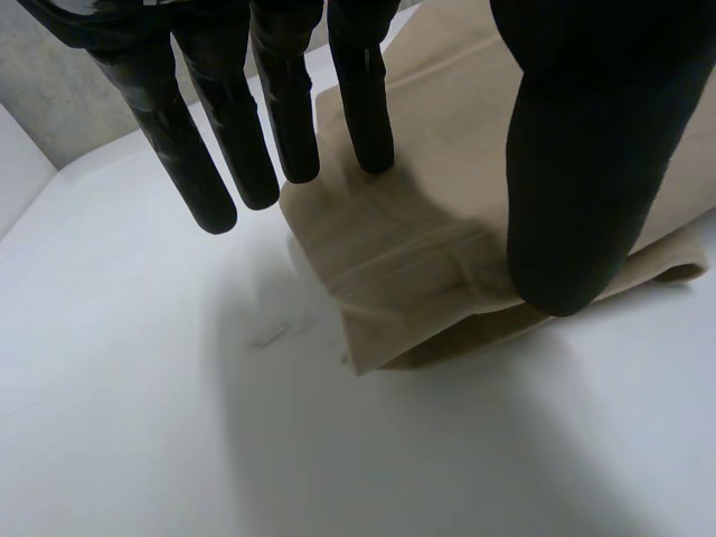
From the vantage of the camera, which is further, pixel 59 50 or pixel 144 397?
pixel 59 50

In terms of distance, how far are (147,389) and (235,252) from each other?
88 millimetres

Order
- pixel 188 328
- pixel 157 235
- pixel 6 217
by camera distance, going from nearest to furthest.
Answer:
pixel 188 328, pixel 157 235, pixel 6 217

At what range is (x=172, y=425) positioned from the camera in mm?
171

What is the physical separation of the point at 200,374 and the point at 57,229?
1.007 ft

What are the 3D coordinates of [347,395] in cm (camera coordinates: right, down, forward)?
(-0.4, 4.5, 15.9)

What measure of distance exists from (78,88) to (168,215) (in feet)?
1.33

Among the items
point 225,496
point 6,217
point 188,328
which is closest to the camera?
point 225,496

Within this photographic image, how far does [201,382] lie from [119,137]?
0.58 meters

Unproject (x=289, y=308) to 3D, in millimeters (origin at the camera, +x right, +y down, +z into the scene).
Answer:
(-32, 16, 199)

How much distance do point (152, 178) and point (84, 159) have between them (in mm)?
273

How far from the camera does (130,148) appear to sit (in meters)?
0.55

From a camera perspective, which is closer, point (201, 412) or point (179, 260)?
point (201, 412)

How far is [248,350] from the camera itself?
0.617 feet

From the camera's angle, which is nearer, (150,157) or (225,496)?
(225,496)

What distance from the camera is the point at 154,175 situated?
1.367ft

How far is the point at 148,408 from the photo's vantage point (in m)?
0.18

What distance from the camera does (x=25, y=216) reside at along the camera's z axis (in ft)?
1.55

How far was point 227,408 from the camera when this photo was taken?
0.17 meters

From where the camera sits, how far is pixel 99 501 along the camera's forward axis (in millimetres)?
158

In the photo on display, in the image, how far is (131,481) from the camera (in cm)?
16.0

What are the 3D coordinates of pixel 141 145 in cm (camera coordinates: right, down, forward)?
(-26.6, -15.5, 53.4)

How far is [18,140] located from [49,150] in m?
0.05
